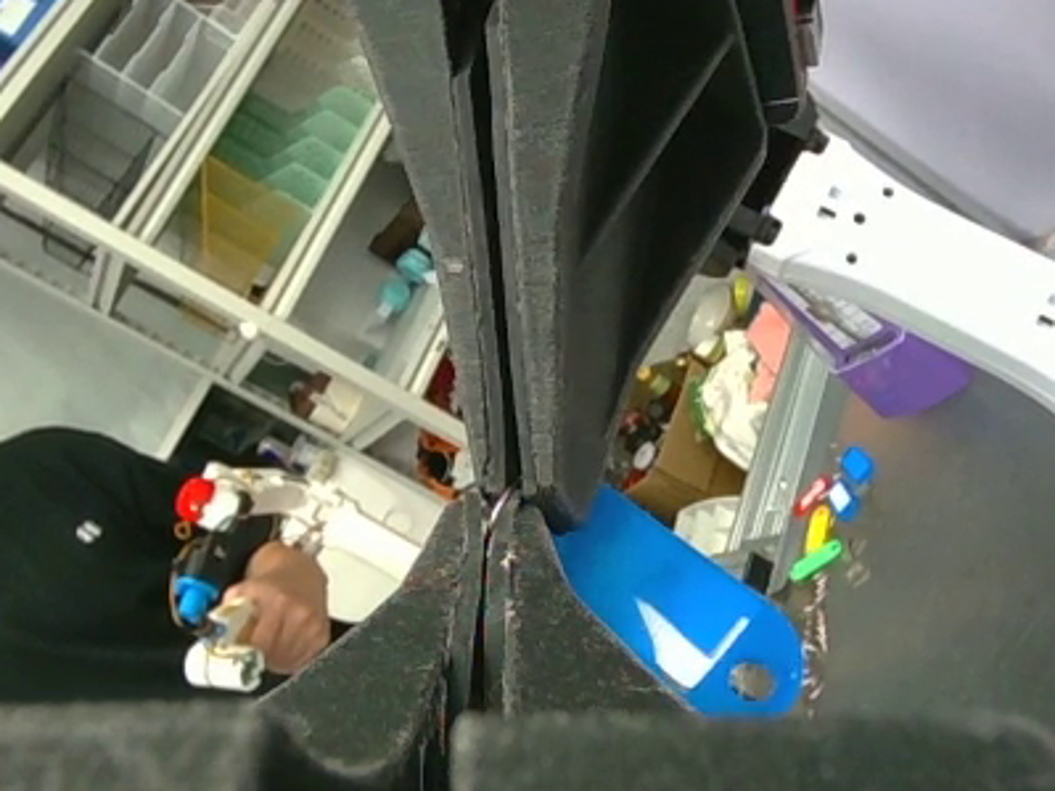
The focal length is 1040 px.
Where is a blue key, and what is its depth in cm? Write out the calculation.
Location: (672, 604)
Edges: (566, 531), (795, 703)
Apparent size = √((795 - 566)² + (703 - 531)²) = 286 px
True size ≈ 3.9 cm
Distance from the camera = focal length × true size / apparent size = 1040 × 3.9 / 286 = 14.2 cm
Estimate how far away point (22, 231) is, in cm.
219.9
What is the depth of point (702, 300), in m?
2.898
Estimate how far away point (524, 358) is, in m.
0.142
